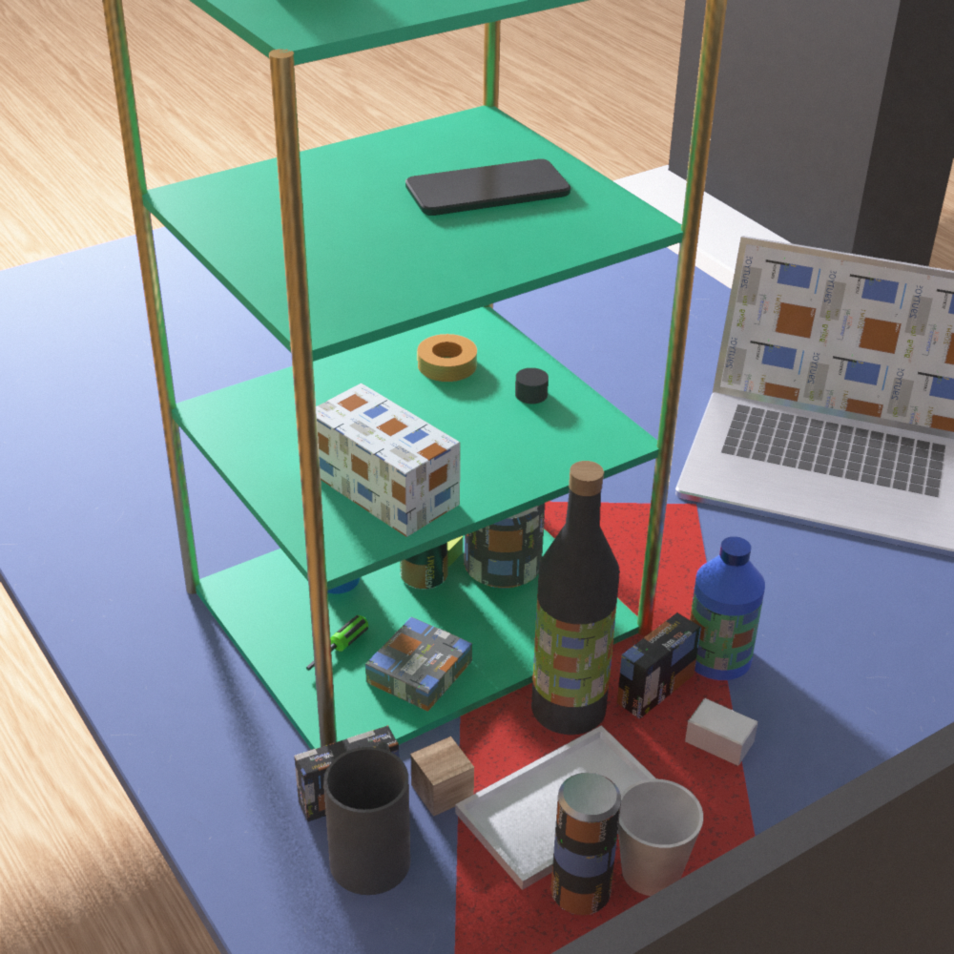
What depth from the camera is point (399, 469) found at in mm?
1269

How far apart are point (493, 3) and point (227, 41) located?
4.057 meters

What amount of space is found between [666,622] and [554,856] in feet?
1.015

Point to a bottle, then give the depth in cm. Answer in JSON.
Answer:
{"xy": [575, 613], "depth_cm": 135.3}

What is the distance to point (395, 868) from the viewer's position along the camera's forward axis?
1291mm

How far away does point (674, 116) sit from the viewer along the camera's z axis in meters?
3.340

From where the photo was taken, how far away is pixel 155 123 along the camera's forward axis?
4336mm

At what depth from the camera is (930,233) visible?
312.4 cm

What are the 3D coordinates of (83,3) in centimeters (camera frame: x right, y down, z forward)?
(-138.0, -166.1, 512.3)

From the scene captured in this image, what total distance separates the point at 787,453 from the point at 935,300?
261mm

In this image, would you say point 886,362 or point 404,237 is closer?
point 404,237

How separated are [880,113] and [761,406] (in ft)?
3.890

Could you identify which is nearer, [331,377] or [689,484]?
[331,377]

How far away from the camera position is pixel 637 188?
10.983 ft

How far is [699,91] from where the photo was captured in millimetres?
1197

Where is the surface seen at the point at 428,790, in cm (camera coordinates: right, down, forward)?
(-4.5, 29.1, 135.7)

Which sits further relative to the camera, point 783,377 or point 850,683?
point 783,377

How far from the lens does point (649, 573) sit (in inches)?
59.58
